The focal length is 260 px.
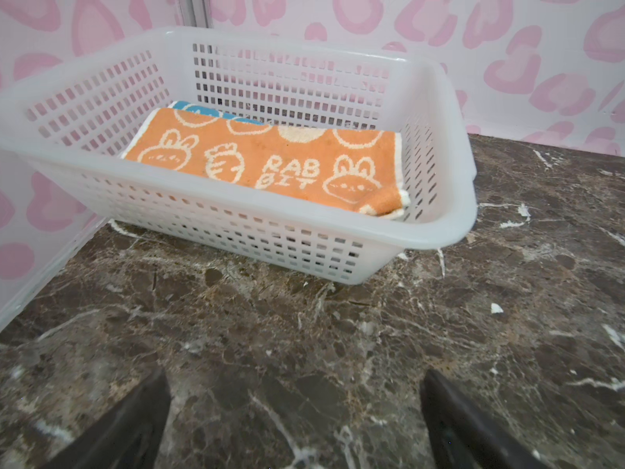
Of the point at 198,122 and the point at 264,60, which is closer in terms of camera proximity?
the point at 198,122

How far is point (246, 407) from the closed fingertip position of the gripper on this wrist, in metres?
0.096

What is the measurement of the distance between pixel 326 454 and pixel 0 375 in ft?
0.727

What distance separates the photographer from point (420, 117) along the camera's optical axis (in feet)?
0.837

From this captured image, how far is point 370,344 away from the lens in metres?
0.200

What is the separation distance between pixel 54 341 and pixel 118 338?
46 mm

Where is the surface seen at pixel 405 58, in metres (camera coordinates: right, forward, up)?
(0.099, 0.292, 0.177)

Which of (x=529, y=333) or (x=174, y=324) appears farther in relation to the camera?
(x=529, y=333)

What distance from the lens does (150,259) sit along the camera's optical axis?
0.228 meters

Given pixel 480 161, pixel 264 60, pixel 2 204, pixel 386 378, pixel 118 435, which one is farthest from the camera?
pixel 480 161

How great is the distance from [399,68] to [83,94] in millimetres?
326

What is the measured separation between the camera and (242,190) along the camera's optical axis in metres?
0.137

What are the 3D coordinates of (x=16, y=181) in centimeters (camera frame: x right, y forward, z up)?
(-27.6, 22.3, 4.6)

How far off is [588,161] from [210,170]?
1.607 ft

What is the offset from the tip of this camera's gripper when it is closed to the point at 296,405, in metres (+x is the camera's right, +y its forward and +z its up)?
(-0.003, 0.076, -0.053)

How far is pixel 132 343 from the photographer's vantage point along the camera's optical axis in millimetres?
182

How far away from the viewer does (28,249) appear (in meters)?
0.241

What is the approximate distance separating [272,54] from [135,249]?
0.851 ft

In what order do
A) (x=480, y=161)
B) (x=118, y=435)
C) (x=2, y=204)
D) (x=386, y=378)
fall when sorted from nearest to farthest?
(x=118, y=435) < (x=386, y=378) < (x=2, y=204) < (x=480, y=161)

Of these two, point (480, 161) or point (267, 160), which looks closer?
point (267, 160)

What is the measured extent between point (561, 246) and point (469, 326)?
0.491 feet

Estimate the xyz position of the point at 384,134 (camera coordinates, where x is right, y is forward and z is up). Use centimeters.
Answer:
(6.8, 25.8, 9.0)

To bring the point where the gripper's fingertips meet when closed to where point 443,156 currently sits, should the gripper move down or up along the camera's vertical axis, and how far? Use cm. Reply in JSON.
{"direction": "up", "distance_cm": 9.8}

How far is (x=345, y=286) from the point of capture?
229 millimetres

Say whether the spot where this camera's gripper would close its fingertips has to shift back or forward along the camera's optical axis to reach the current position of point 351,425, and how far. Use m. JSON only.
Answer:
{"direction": "forward", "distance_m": 0.073}

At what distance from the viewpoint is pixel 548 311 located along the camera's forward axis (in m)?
0.232

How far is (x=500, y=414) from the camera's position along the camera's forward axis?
180mm
